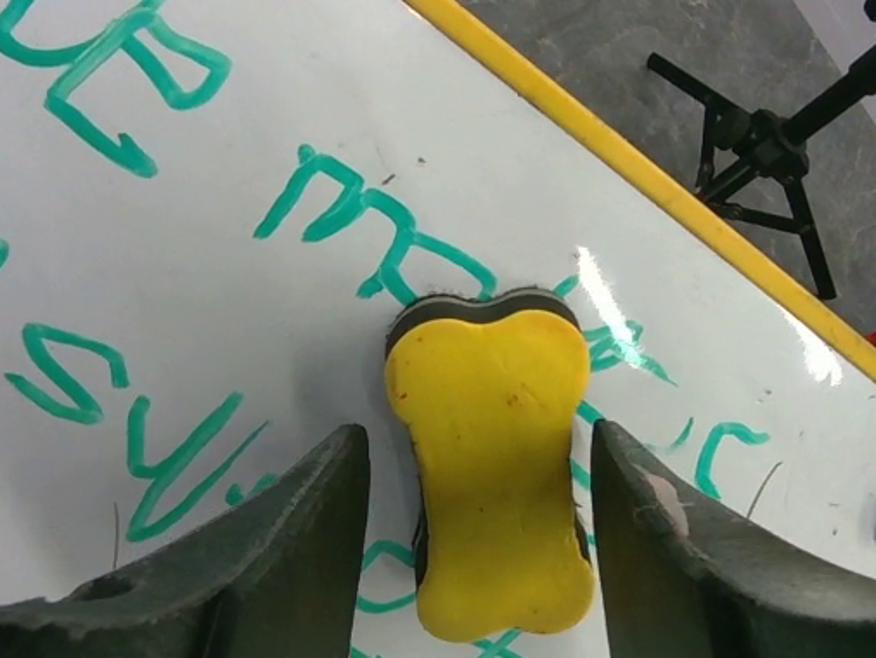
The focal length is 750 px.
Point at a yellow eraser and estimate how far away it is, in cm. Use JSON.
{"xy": [483, 355], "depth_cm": 13.4}
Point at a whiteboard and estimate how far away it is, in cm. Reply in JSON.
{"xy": [127, 154], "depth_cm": 15.5}
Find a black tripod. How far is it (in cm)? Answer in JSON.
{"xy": [764, 137], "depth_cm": 38.0}
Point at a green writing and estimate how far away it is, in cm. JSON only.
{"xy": [80, 411], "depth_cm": 16.7}
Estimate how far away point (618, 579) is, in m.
0.113
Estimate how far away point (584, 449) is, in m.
0.169
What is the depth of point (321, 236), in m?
0.161
